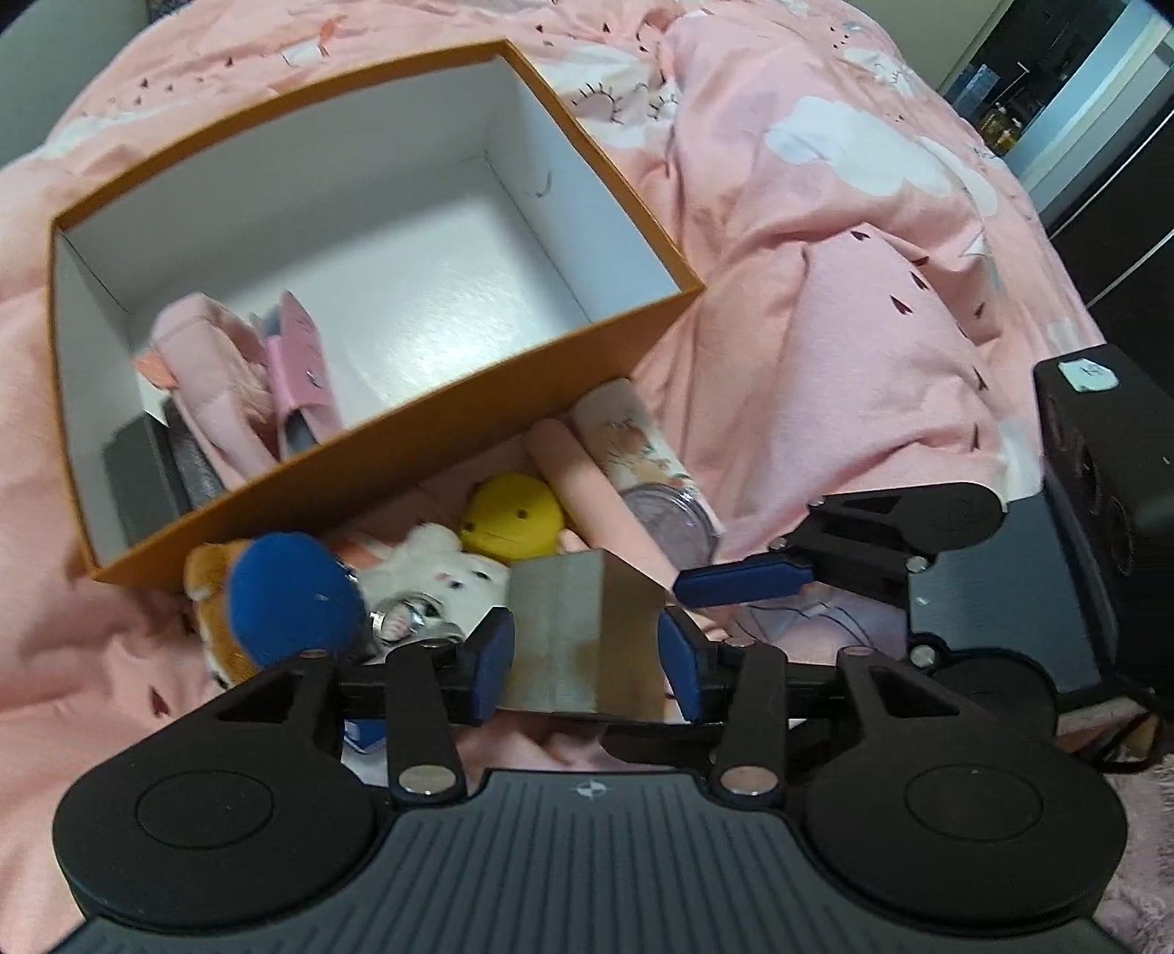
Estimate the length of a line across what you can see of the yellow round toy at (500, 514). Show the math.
Real size ~ 5.4 cm
Opposite edges: (467, 504), (560, 532)
Apparent size = sqrt((560 - 467)**2 + (532 - 504)**2) = 97 px
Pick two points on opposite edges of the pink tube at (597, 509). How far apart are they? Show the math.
Real size ~ 3.0 cm
Opposite edges: (573, 527), (618, 494)
Apparent size = sqrt((618 - 573)**2 + (527 - 494)**2) = 56 px
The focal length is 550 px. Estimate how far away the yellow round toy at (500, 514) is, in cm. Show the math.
Depth = focal length * real size / apparent size = 550 * 5.4 / 97 = 30.6 cm
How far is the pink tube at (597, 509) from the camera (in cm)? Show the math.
Depth = focal length * real size / apparent size = 550 * 3.0 / 56 = 29.5 cm
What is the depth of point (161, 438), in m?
0.21
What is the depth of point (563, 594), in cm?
19.7
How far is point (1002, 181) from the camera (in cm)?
64.0
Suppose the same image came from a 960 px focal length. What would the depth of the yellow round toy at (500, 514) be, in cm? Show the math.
Depth = focal length * real size / apparent size = 960 * 5.4 / 97 = 53.4 cm
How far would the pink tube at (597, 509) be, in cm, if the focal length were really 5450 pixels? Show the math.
Depth = focal length * real size / apparent size = 5450 * 3.0 / 56 = 292.0 cm
